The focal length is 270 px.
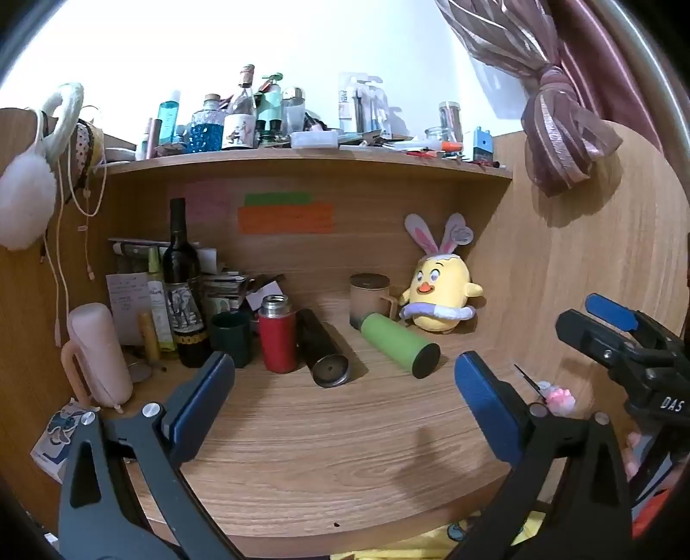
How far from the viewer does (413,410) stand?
13.40 inches

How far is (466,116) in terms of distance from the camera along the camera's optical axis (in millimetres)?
573

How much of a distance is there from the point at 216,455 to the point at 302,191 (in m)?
0.52

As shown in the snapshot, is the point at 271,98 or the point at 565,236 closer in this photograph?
the point at 565,236

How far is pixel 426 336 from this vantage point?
0.57 metres

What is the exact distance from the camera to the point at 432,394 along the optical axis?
37.4 cm

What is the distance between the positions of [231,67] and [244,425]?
735 millimetres

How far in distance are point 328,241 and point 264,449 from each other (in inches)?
17.81

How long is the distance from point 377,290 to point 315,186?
265 millimetres

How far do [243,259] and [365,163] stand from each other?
0.35 metres

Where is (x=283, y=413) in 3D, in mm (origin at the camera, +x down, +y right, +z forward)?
(186, -85, 330)

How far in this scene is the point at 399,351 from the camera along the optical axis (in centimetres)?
42.8

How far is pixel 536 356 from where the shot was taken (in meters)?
0.38

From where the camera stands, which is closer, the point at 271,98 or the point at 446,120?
the point at 271,98

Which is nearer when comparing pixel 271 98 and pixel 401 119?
pixel 271 98

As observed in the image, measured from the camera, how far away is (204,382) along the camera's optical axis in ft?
0.27

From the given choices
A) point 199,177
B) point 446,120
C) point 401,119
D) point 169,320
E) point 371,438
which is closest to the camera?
point 371,438

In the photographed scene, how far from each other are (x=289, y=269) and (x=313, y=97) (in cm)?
41.7

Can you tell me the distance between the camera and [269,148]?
1.064 ft

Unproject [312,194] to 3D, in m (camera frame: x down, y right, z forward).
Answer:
(-0.191, -0.072, 0.563)

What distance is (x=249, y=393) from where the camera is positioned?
0.36 meters

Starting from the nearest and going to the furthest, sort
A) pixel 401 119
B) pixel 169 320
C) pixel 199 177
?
pixel 169 320 < pixel 199 177 < pixel 401 119

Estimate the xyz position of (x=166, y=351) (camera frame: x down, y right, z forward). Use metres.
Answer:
(0.136, -0.342, 0.412)
